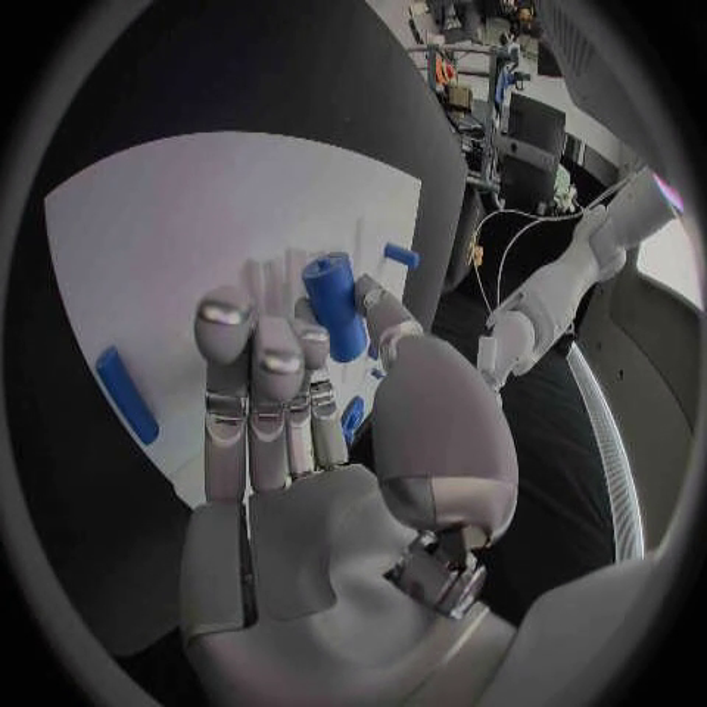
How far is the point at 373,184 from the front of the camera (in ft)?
0.580

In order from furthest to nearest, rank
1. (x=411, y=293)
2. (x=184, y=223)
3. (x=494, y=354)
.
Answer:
(x=411, y=293) > (x=494, y=354) > (x=184, y=223)

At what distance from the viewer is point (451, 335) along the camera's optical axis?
1699mm

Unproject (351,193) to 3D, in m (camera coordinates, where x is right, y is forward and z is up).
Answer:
(0.004, 0.160, 0.117)

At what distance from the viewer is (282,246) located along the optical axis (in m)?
0.130

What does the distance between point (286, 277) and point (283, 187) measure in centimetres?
5.3

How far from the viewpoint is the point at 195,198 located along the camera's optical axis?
7.5cm

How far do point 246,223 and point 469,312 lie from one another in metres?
2.536

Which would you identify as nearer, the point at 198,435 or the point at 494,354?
the point at 198,435

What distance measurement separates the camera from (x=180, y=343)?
0.096 metres

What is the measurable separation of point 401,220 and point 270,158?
0.656 feet

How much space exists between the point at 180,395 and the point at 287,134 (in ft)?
0.516

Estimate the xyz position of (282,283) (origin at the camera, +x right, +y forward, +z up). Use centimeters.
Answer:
(-5.0, 14.2, 4.2)

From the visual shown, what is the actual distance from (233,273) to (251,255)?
0.015m

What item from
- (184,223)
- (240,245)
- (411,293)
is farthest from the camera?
(411,293)

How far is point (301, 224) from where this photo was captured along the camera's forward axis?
135mm

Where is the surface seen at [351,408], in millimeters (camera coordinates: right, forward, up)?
(7, 327, -76)

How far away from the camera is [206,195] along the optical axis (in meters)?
0.079

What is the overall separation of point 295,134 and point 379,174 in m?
0.110

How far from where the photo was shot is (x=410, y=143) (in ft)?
0.651

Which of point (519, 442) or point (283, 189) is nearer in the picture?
point (283, 189)

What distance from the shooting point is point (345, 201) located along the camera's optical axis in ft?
0.520

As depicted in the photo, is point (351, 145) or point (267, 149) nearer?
point (267, 149)
